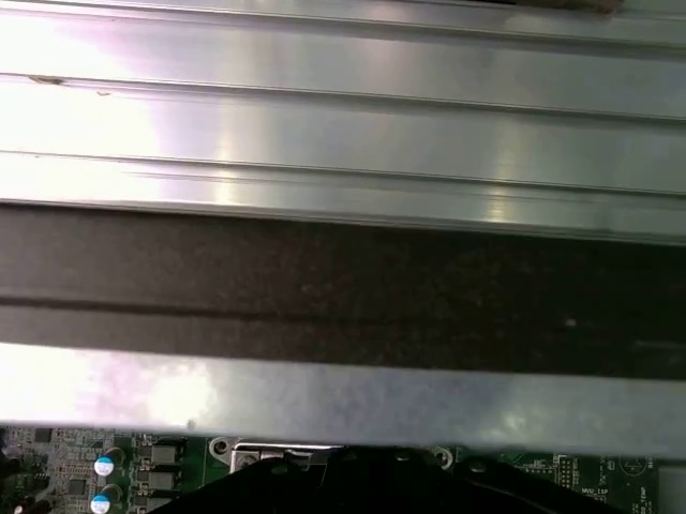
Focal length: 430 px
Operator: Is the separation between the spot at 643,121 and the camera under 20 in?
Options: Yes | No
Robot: Yes
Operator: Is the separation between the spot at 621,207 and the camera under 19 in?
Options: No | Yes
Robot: Yes
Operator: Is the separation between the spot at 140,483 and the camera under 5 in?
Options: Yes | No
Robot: No
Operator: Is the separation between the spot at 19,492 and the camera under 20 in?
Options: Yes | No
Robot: Yes
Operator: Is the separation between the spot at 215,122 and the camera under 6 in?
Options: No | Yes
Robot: No
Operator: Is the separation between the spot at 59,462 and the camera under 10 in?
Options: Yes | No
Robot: Yes
